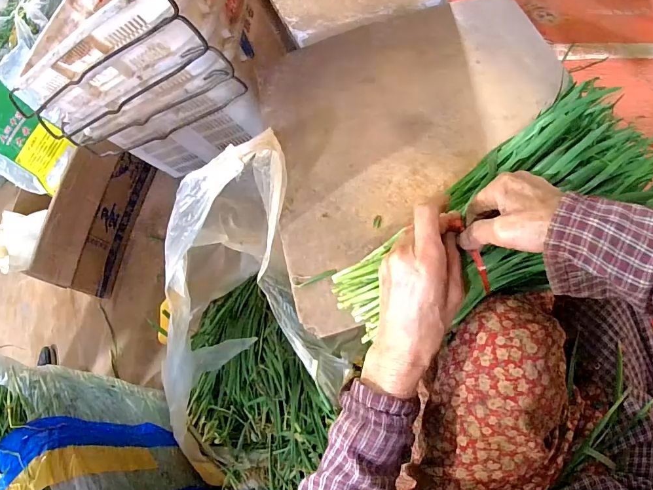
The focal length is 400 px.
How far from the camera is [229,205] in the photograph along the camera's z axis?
58.7 centimetres

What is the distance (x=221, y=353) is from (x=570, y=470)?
59.5 centimetres

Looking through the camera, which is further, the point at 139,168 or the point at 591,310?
the point at 139,168

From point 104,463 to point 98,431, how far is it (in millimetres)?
60

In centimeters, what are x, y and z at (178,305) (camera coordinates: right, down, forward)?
(-22.0, 8.5, 56.0)

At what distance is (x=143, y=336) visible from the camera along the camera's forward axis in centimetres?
104.6

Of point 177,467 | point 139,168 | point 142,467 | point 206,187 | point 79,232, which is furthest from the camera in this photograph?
point 139,168

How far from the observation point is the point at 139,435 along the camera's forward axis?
0.625m

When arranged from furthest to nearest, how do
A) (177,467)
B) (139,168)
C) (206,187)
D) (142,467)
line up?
1. (139,168)
2. (177,467)
3. (142,467)
4. (206,187)

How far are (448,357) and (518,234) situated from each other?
0.448 feet

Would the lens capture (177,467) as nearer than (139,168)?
Yes

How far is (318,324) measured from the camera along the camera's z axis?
1.465 feet

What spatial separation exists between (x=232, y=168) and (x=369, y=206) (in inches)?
6.57

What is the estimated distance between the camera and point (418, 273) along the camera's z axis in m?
0.292

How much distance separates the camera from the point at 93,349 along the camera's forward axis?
1.089m

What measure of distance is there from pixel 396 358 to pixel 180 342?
0.429m

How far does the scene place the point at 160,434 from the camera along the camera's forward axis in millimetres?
676

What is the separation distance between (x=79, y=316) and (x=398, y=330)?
1.247m

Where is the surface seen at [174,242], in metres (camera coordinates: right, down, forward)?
(-0.187, -0.005, 0.469)

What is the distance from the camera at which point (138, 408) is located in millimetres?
700

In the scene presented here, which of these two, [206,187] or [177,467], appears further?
[177,467]

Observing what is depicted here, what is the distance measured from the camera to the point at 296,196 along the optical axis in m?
0.506

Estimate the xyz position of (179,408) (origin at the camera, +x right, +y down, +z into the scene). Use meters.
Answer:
(-0.283, 0.294, 0.670)
